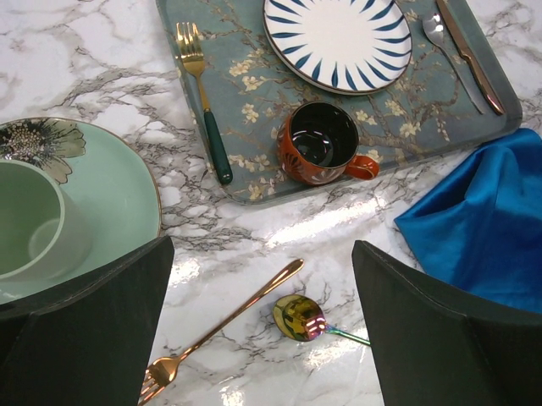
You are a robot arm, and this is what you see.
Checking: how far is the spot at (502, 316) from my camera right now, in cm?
6.6 cm

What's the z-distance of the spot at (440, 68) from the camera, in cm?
46.4 cm

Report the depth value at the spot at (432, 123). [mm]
436 mm

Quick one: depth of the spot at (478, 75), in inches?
18.7 in

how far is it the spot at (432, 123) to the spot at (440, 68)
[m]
0.094 m

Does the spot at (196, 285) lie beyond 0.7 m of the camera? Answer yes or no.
No

